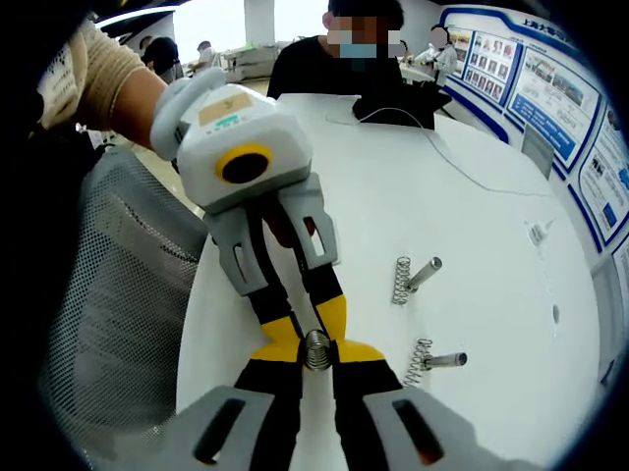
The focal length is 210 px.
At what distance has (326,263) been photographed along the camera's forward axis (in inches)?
5.19

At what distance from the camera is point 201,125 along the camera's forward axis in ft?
0.230

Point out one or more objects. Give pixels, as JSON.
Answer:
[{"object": "mesh chair", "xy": [109, 295]}]

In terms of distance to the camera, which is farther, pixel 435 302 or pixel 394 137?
pixel 394 137

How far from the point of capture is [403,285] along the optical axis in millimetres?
206

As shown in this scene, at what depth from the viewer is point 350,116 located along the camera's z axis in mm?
433

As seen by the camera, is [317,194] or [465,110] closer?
[317,194]

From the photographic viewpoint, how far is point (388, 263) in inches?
8.73

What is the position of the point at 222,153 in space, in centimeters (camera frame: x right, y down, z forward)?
(-4.0, -3.8, 7.5)

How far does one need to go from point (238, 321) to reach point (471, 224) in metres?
0.345

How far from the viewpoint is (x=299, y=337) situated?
0.414ft

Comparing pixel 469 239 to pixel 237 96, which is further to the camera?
pixel 469 239

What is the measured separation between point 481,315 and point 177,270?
39.6 cm

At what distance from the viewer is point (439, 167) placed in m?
0.337

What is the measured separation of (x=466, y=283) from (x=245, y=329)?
0.260 m

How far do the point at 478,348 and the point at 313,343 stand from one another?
0.203 metres

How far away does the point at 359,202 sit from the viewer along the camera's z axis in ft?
0.884

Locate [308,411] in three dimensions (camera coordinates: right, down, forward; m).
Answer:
(-0.009, 0.149, 0.138)
